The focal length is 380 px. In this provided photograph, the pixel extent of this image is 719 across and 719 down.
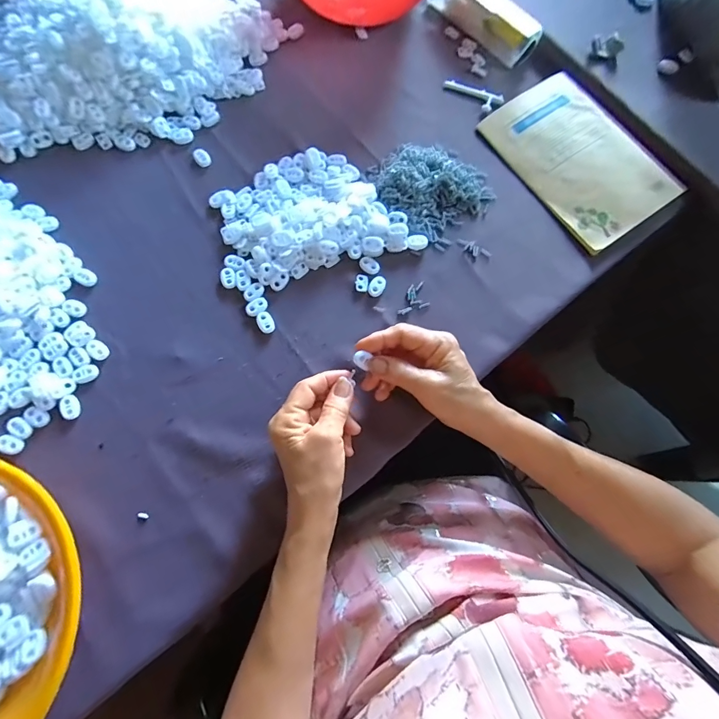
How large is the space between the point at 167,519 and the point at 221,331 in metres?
0.178

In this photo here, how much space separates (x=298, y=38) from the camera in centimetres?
49.2

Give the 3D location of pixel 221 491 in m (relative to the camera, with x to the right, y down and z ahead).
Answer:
(-0.123, 0.118, 0.337)

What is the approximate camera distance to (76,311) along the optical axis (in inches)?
14.83

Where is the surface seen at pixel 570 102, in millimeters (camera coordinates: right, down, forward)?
(262, -319, 470)

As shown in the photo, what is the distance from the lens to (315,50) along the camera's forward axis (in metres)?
0.490

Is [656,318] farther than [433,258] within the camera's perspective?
Yes

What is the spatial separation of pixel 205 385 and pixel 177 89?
0.348m

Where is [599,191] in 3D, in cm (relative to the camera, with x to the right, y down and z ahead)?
(27.6, -19.3, 43.6)

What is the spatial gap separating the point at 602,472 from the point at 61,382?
0.490 metres

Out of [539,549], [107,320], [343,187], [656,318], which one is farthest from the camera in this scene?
[656,318]

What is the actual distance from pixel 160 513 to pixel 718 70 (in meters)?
0.804

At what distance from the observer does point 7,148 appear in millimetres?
421

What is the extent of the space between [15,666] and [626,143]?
2.531ft

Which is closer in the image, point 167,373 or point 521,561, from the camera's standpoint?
point 521,561

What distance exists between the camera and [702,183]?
45.1cm

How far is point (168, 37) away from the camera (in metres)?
0.428

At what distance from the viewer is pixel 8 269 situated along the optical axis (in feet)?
1.225

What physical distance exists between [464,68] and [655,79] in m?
0.239

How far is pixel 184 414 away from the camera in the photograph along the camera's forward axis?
357mm

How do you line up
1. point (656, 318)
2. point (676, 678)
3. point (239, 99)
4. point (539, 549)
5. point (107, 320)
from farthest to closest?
point (656, 318)
point (239, 99)
point (107, 320)
point (539, 549)
point (676, 678)

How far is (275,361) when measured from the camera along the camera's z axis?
37.2cm
